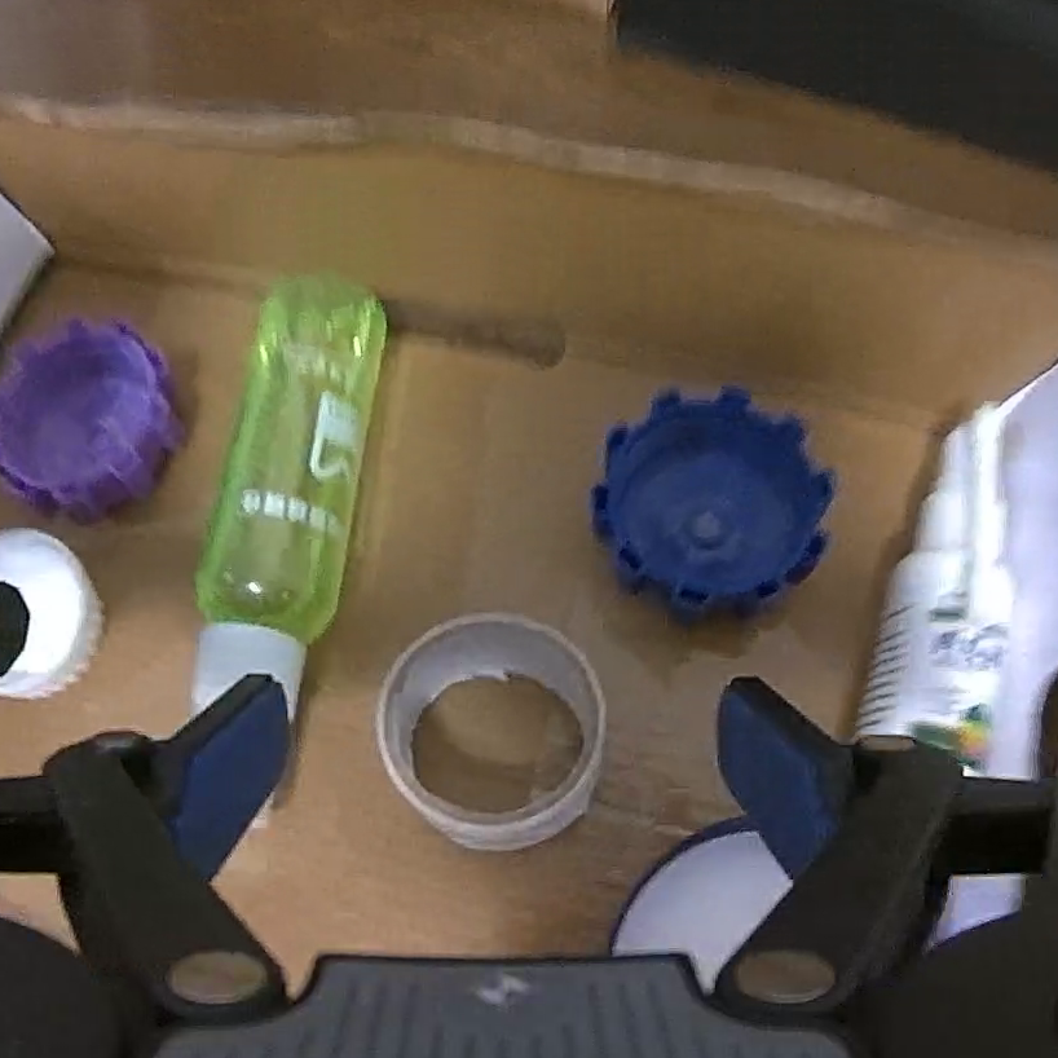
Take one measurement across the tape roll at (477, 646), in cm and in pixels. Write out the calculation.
Physical size ~ 5.0 cm
Opposite edges: (491, 615), (491, 850)
Size in pixels = 850 - 615 = 235 px
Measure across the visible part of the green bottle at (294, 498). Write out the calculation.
Physical size ~ 3.1 cm
Opposite edges: (221, 486), (353, 509)
Size in pixels = sqrt((353 - 221)**2 + (509 - 486)**2) = 134 px
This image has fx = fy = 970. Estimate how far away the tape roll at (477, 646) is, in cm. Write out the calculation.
Depth = focal length * physical size / size in pixels = 970 * 5.0 / 235 = 20.6 cm
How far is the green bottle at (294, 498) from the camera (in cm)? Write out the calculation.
Depth = focal length * physical size / size in pixels = 970 * 3.1 / 134 = 22.4 cm
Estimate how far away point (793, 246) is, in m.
0.199
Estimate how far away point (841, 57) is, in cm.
29.4
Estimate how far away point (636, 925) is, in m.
0.178
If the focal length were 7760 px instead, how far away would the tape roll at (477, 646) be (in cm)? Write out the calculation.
Depth = focal length * physical size / size in pixels = 7760 * 5.0 / 235 = 165.1 cm
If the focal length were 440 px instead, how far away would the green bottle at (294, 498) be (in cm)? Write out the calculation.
Depth = focal length * physical size / size in pixels = 440 * 3.1 / 134 = 10.2 cm
